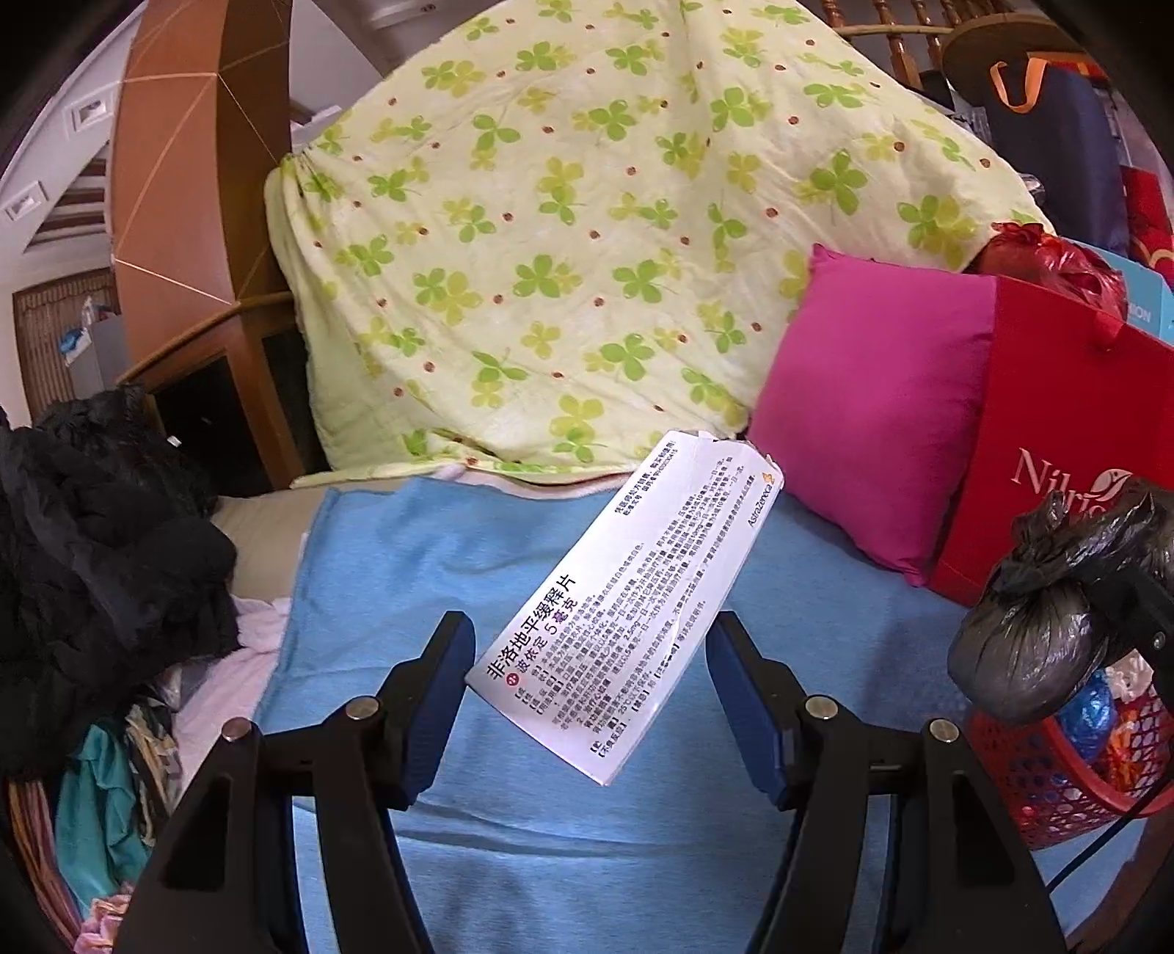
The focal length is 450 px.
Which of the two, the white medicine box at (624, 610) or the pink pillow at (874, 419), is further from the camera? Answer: pink pillow
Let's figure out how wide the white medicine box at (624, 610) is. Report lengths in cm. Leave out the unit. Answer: 4.2
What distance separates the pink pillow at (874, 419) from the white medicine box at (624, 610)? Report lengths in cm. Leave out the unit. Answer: 43.3
